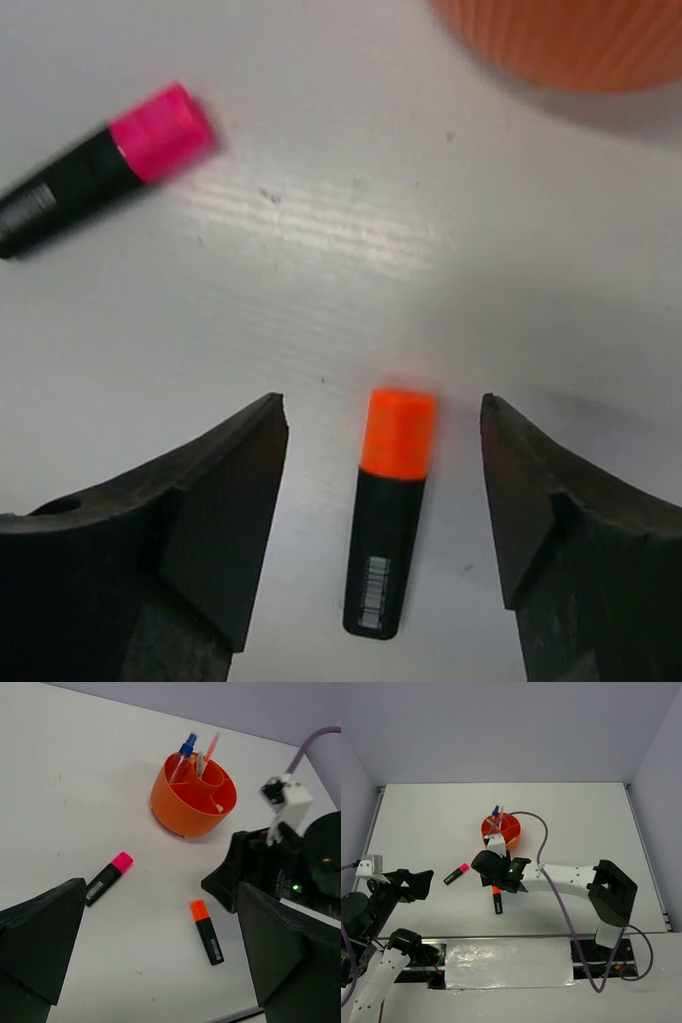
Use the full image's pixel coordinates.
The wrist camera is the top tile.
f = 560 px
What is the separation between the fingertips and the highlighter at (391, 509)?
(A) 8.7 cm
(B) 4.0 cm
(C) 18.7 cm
(A)
